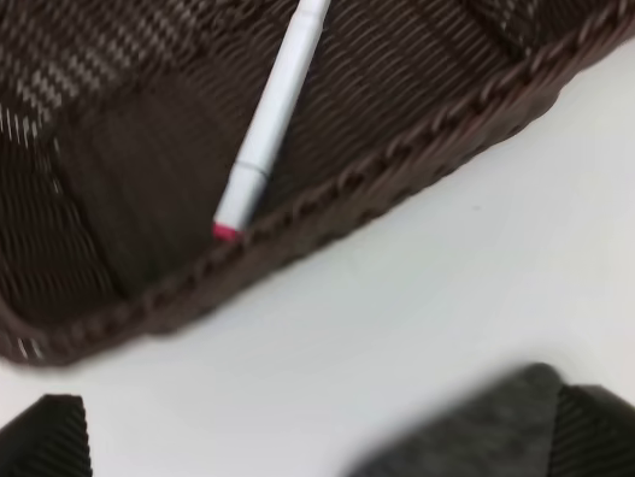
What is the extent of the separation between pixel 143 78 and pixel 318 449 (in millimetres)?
213

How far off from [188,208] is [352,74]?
109mm

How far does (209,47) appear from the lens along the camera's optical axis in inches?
15.52

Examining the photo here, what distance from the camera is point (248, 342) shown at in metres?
0.353

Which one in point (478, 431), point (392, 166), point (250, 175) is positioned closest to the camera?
point (392, 166)

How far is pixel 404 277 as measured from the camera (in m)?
0.351

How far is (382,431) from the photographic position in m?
0.334

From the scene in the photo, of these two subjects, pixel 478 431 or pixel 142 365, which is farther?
pixel 142 365

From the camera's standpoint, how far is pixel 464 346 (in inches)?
13.34

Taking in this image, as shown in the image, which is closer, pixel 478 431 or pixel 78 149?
pixel 478 431

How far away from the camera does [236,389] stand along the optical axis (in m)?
0.348

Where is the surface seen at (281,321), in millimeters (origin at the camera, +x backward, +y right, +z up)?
(-354, -18, -40)

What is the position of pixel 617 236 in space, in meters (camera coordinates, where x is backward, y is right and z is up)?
(-0.342, 0.138, 0.001)

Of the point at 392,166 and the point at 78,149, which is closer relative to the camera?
the point at 392,166

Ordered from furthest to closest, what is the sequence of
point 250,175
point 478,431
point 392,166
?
point 250,175 > point 478,431 > point 392,166

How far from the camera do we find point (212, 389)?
0.350m

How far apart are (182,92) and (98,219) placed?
0.081 m

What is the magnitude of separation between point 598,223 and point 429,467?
0.448 ft

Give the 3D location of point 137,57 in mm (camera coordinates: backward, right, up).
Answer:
(-385, -95, 96)

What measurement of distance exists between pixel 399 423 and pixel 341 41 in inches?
7.69

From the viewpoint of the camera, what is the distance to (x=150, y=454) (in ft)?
1.133

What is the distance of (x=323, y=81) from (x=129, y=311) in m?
0.173

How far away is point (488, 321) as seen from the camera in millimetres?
340
